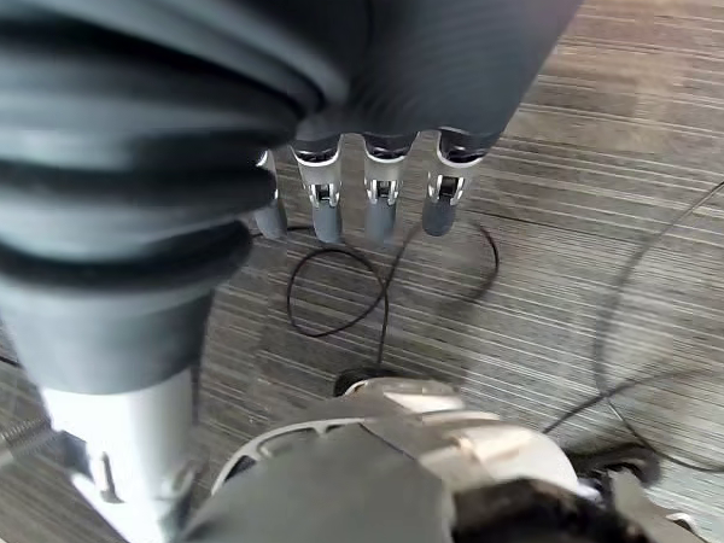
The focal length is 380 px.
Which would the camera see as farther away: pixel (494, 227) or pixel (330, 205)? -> Pixel (494, 227)
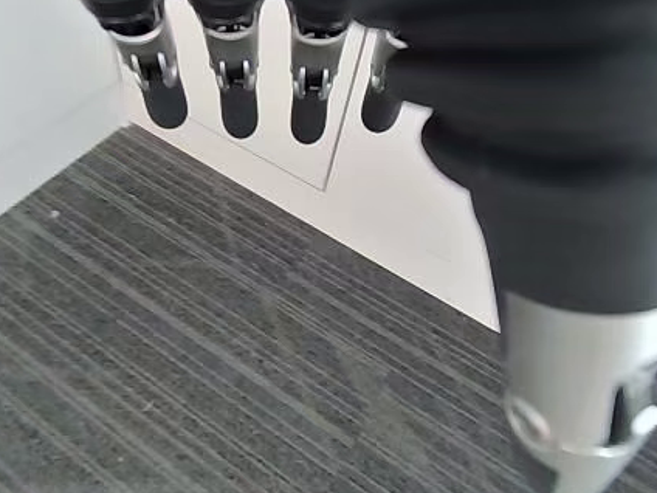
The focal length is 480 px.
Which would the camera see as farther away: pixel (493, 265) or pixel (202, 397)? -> Pixel (202, 397)
